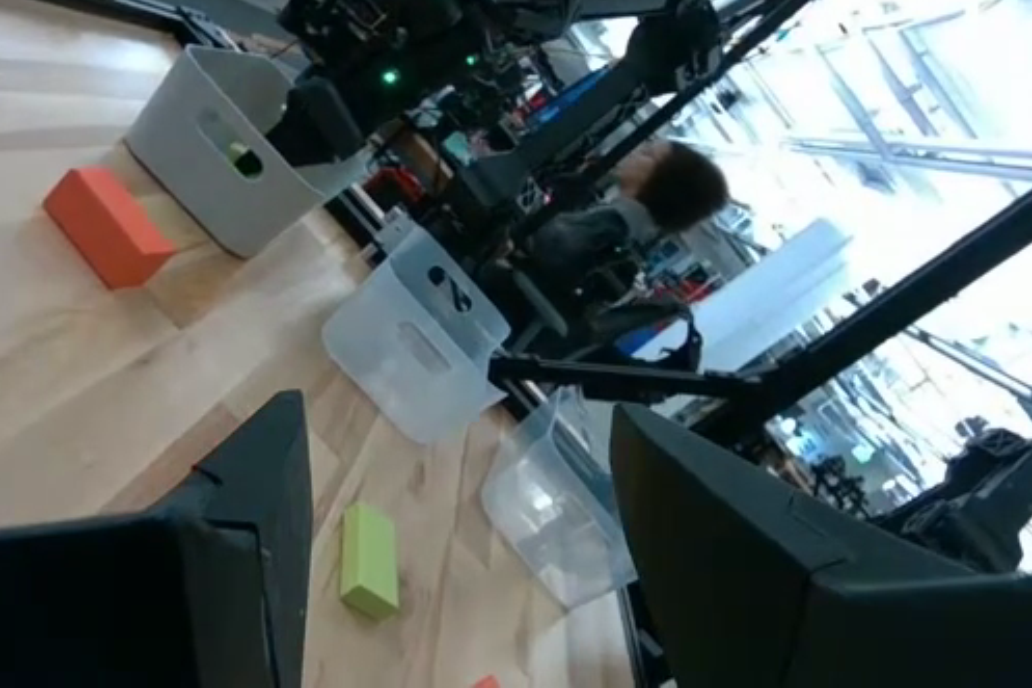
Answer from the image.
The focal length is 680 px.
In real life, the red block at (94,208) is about 3 in long.
